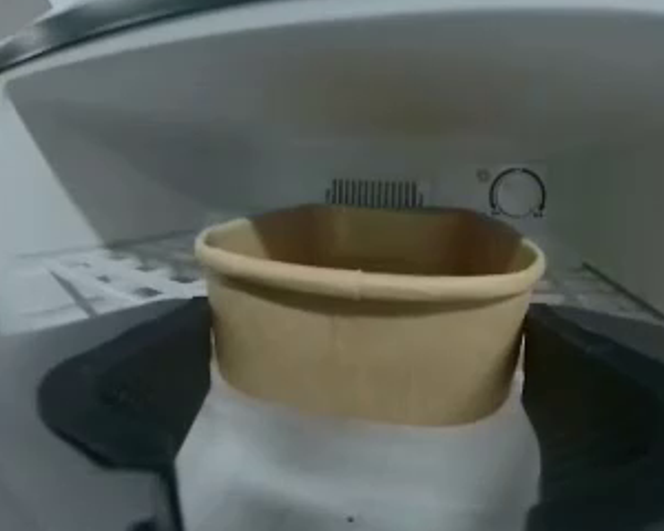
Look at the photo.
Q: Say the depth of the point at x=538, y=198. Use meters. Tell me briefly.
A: The camera sees the point at x=538, y=198 at a depth of 0.237 m.
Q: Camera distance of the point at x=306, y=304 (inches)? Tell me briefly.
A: The point at x=306, y=304 appears at a camera distance of 3.0 in.
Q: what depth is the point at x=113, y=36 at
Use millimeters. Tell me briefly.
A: In camera coordinates, the point at x=113, y=36 has a depth of 99 mm.
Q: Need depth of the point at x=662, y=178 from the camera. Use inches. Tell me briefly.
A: The estimated depth of the point at x=662, y=178 from the camera is 4.5 in.
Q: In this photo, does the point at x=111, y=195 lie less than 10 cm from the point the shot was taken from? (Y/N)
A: N
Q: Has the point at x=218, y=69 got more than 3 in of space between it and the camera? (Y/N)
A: Y
